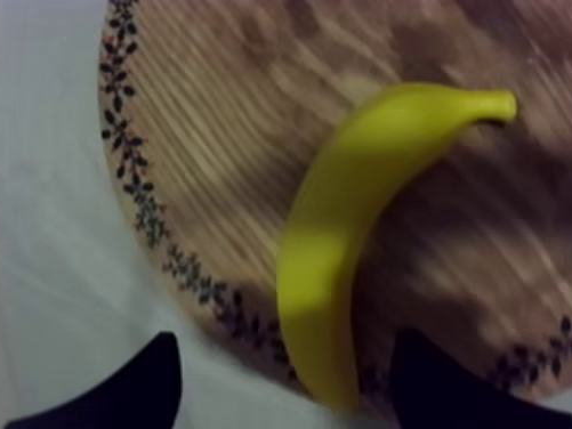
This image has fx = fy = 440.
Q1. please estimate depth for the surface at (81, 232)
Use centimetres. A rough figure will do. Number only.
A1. 30

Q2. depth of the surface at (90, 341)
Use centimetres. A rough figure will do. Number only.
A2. 35

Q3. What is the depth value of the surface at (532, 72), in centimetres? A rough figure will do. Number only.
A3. 16

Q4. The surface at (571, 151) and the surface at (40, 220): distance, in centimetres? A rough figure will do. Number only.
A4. 36

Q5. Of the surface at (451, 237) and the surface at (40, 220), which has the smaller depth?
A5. surface at (451, 237)

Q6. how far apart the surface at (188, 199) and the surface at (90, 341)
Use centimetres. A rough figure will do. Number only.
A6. 19

